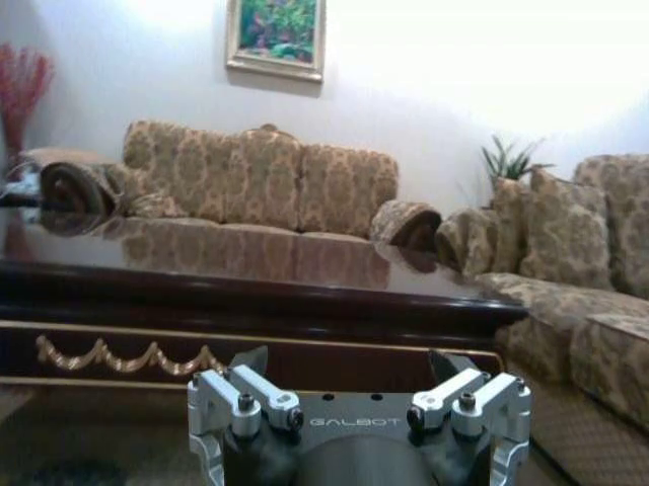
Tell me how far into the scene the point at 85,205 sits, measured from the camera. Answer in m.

1.80 m

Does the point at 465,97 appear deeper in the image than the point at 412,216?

Yes

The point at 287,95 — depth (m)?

2.74 m

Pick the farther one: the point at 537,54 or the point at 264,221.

The point at 537,54

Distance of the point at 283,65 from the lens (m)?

2.71 m

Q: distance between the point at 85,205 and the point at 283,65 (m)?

1.63 m

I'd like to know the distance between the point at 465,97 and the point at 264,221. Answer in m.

1.93 m

